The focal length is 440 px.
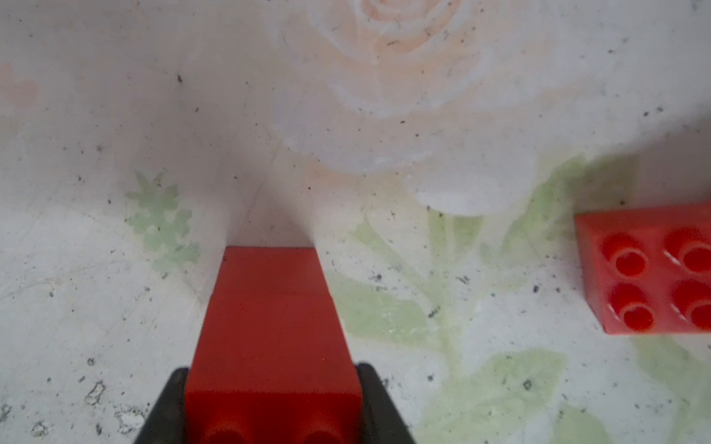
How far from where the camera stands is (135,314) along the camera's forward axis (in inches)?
5.93

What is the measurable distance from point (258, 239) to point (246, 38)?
64mm

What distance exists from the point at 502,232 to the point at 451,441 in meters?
0.074

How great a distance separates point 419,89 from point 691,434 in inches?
6.14

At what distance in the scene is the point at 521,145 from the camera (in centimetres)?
16.2

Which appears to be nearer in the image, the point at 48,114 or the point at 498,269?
the point at 48,114

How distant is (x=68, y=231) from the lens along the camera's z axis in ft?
0.457

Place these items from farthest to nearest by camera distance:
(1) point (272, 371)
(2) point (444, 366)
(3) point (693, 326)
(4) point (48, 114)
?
1. (2) point (444, 366)
2. (3) point (693, 326)
3. (4) point (48, 114)
4. (1) point (272, 371)

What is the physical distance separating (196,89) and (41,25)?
2.15 inches

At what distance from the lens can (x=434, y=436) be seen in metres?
0.182

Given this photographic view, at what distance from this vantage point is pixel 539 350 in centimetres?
18.1

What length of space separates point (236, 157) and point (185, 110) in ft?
0.075

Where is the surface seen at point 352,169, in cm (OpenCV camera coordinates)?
(-0.2, -1.8, 15.3)

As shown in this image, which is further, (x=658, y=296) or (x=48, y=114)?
(x=658, y=296)

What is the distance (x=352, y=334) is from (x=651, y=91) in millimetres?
129

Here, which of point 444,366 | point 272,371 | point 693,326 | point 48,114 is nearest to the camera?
point 272,371

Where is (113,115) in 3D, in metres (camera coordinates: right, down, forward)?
(-0.081, -0.033, 0.133)

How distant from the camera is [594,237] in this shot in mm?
154

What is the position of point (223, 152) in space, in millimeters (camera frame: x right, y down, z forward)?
(-45, -22, 143)

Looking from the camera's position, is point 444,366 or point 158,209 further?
point 444,366

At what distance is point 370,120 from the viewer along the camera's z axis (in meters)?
0.150

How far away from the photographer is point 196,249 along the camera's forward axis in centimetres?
14.9

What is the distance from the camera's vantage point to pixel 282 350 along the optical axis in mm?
91
